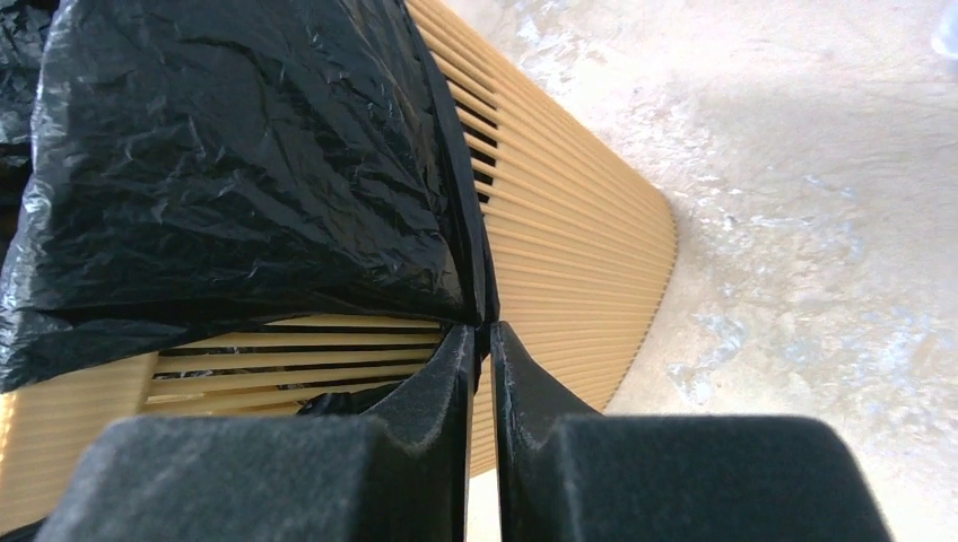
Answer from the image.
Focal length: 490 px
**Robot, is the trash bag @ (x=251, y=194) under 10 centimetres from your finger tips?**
Yes

